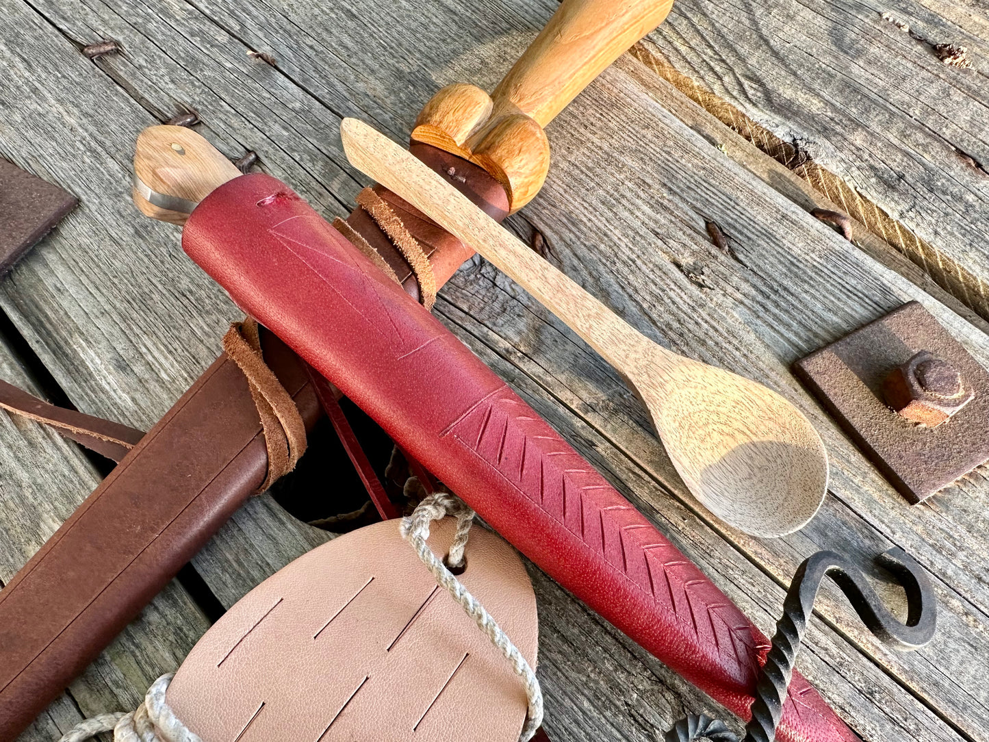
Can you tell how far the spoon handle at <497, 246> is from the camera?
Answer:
28.2 centimetres
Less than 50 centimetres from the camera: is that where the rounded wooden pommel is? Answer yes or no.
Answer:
Yes
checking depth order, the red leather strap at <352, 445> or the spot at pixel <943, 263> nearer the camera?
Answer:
The red leather strap at <352, 445>
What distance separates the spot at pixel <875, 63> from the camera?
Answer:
36.7 centimetres
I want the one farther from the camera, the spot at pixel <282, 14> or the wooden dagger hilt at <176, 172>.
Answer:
The spot at pixel <282, 14>
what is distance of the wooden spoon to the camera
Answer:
27.9 centimetres
